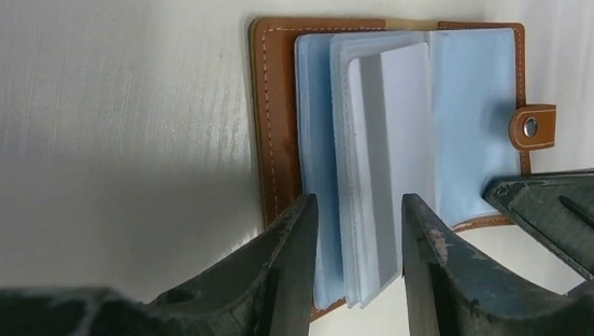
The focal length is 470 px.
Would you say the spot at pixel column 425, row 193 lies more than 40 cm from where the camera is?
No
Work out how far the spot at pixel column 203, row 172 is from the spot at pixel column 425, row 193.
9.4 cm
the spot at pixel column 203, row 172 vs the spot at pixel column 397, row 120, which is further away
The spot at pixel column 397, row 120
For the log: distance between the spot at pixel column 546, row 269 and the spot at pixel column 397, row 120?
27.2 cm
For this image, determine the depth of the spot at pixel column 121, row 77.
11.6 cm
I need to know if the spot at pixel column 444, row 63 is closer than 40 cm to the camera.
Yes
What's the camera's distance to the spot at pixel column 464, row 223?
22.8 cm
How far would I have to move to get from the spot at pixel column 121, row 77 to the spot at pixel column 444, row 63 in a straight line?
13.3 cm
